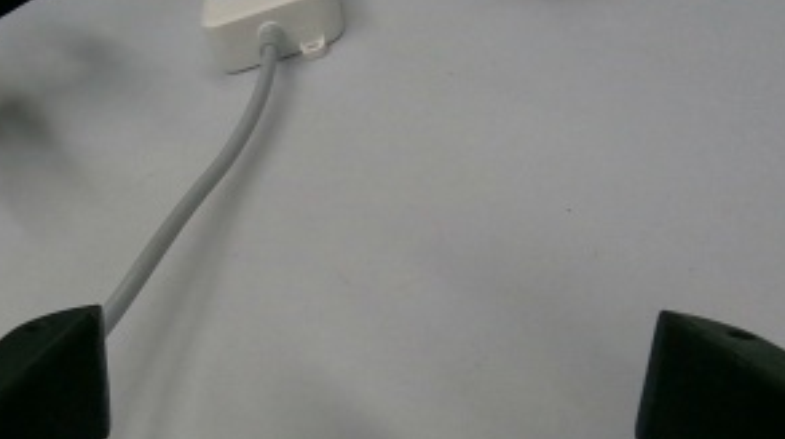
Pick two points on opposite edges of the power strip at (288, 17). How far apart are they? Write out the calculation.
Physical span ≈ 7.0 cm
Opposite edges: (204, 17), (341, 17)
Span in pixels = 341 - 204 = 137 px
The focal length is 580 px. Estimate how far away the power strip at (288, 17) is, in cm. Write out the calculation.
Distance = focal length × physical span / span in pixels = 580 × 7.0 / 137 = 29.6 cm
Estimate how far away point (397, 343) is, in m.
0.179
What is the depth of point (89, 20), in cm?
42.7
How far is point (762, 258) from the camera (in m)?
0.157
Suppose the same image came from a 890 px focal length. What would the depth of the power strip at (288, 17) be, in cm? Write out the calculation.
Distance = focal length × physical span / span in pixels = 890 × 7.0 / 137 = 45.5 cm
